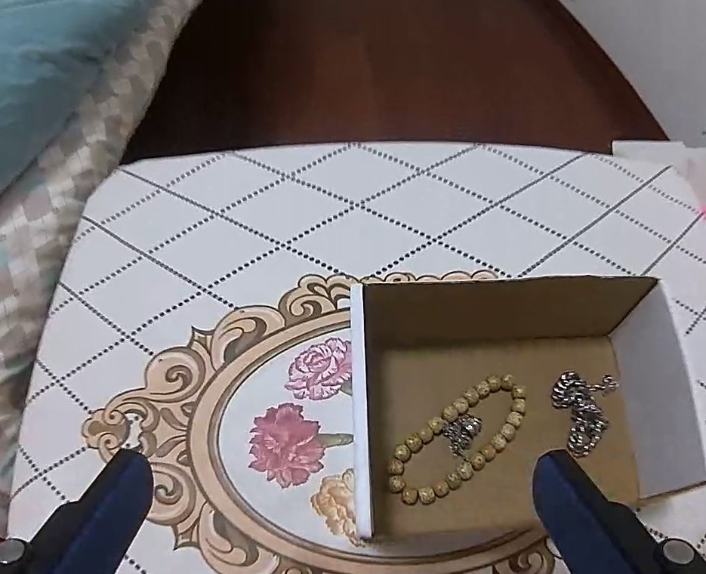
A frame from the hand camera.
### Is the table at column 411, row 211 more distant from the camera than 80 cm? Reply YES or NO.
NO

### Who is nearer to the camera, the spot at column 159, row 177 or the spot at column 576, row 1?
the spot at column 159, row 177

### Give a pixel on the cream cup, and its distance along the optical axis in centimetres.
I don't see a cream cup.

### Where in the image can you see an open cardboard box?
column 661, row 378

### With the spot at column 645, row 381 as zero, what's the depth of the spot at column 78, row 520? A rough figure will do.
approx. -16 cm

